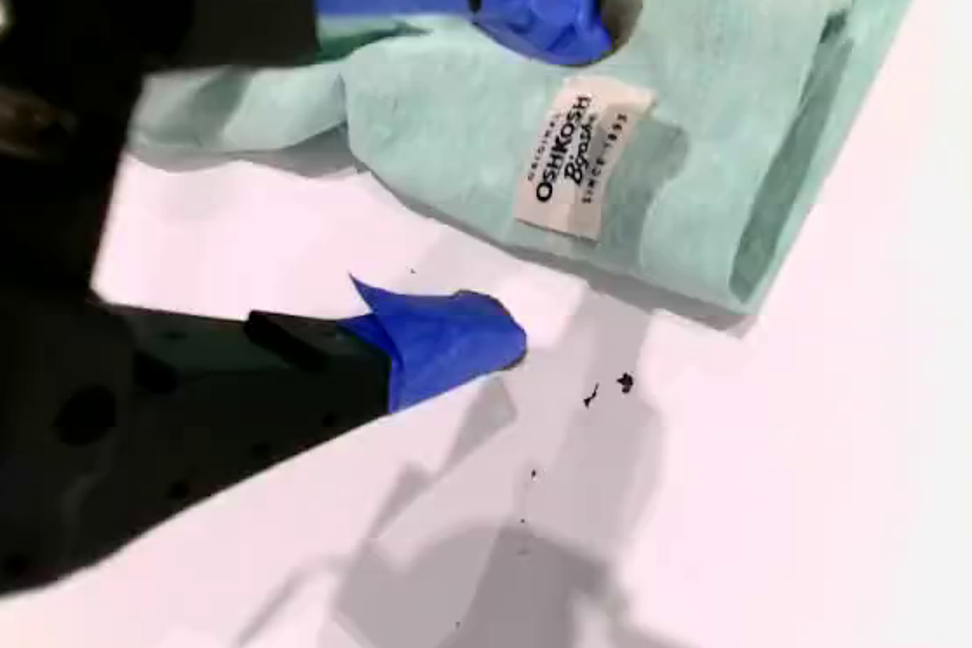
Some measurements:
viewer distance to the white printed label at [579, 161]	9.7 cm
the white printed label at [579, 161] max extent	2.3 cm
